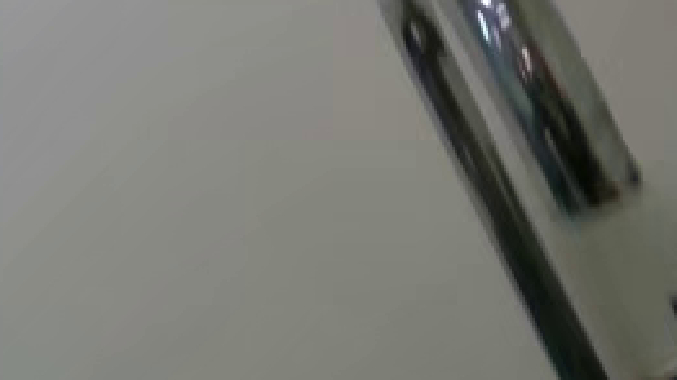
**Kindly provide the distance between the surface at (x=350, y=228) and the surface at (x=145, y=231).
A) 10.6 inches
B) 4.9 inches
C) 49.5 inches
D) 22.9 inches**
B

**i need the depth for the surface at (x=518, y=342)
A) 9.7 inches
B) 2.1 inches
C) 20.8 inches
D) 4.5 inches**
C

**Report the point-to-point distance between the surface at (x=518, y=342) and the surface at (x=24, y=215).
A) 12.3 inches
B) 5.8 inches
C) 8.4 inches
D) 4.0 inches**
A

